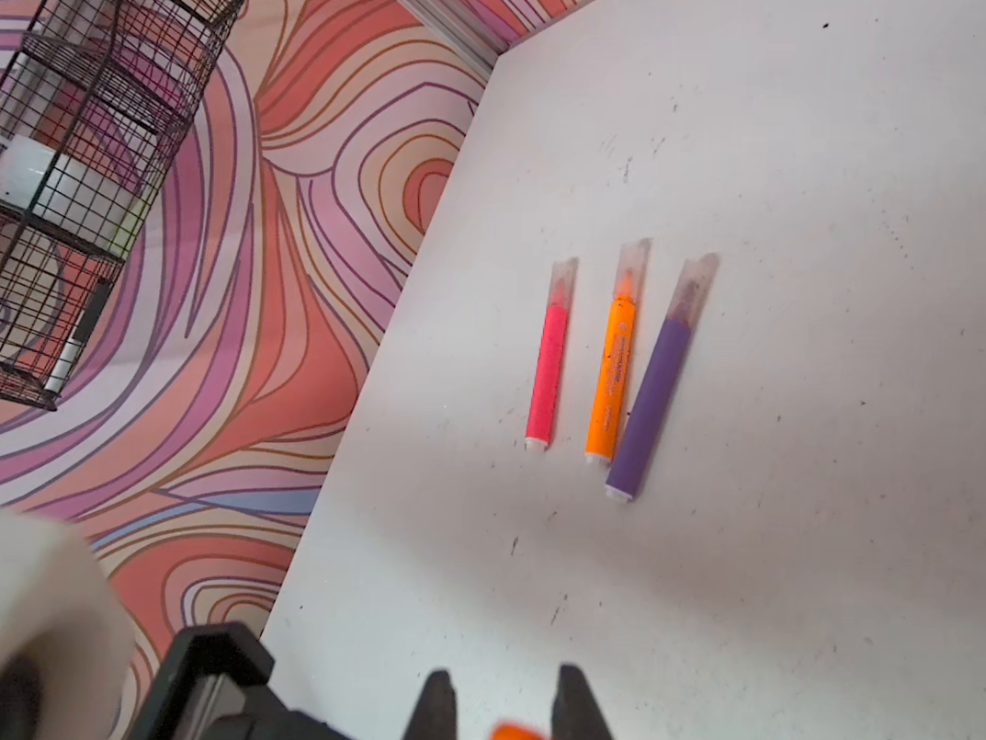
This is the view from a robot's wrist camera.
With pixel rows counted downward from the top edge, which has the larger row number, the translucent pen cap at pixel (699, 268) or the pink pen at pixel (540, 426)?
the pink pen
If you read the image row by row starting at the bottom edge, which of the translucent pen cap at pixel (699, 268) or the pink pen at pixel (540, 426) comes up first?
the pink pen
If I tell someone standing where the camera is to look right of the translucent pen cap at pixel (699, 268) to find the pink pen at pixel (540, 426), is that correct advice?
no
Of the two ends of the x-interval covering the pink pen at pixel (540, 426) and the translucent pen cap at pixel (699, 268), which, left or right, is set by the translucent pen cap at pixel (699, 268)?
right
